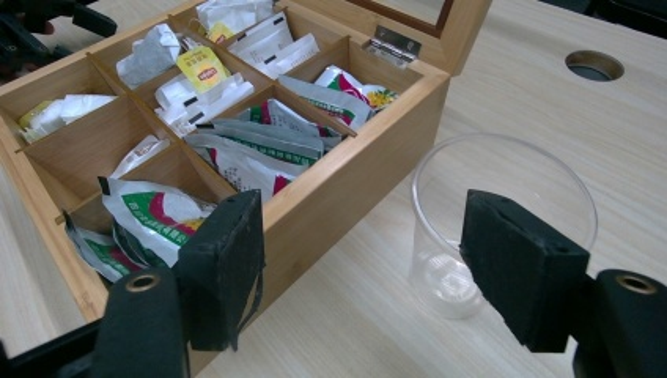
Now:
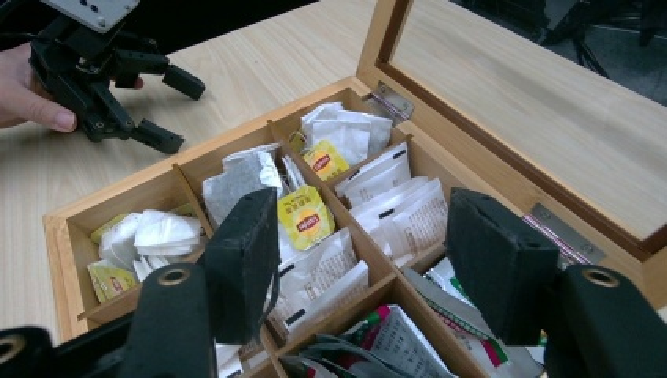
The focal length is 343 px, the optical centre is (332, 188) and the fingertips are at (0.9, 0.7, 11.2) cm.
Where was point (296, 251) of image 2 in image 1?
[199, 93]
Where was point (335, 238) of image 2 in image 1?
[231, 81]
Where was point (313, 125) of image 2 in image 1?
[207, 12]
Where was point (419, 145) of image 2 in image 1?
[293, 12]
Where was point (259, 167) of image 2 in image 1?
[160, 35]
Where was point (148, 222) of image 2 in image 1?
[71, 101]
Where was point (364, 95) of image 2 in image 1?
out of view
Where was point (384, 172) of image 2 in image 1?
[269, 36]
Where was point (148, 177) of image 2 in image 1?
[64, 64]
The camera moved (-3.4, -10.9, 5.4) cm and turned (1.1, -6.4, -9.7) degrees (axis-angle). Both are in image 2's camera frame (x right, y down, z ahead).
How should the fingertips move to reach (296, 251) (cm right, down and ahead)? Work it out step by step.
Match in image 1: (199, 93)
Lens distortion: small
Corrected for the turn = (199, 93) rotated by (-1.1, 6.4, 9.7) degrees = (258, 86)
Parallax in y = 86 - 251 = -165 px
Pixels from centre = 86 - 188 = -102 px
Depth = (focal length · move down - pixels from centre · move ahead) / parallax = (343 · (-10.9) - (-102) · 5.4) / (-165) = (-3738.7 - (-550.8)) / (-165) = -3187.9 / (-165) = 19.3 cm
Right of the camera = (x - centre x) · depth / focal length = (296 - 332) · 19.3 / 343 = -2.0 cm
Down from the camera = (y - centre y) · depth / focal length = (251 - 188) · 19.3 / 343 = 3.5 cm
Offset = (right, down, depth) - fingertips = (-2.0, 3.5, 19.3) - (0.9, 0.7, 11.2) = (-2.9, 2.8, 8.1) cm
Between the fingers? no
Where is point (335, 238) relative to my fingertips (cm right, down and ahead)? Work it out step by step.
Match in image 1: (231, 81)
Lens distortion: small
Corrected for the turn = (231, 81) rotated by (-1.1, 6.4, 9.7) degrees = (290, 79)
Parallax in y = 79 - 238 = -159 px
Pixels from centre = 79 - 188 = -109 px
Depth = (focal length · move down - pixels from centre · move ahead) / parallax = (343 · (-10.9) - (-109) · 5.4) / (-159) = (-3738.7 - (-588.6)) / (-159) = -3150.1 / (-159) = 19.8 cm
Right of the camera = (x - centre x) · depth / focal length = (335 - 332) · 19.8 / 343 = 0.2 cm
Down from the camera = (y - centre y) · depth / focal length = (238 - 188) · 19.8 / 343 = 2.9 cm
Offset = (right, down, depth) - fingertips = (0.2, 2.9, 19.8) - (0.9, 0.7, 11.2) = (-0.7, 2.2, 8.6) cm
Between the fingers? no
